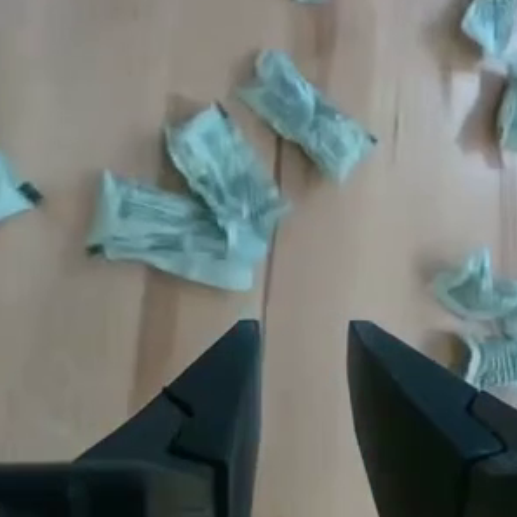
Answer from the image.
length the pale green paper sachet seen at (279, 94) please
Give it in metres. About 0.051 metres.
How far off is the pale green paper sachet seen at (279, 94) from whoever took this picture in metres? About 0.210 metres.
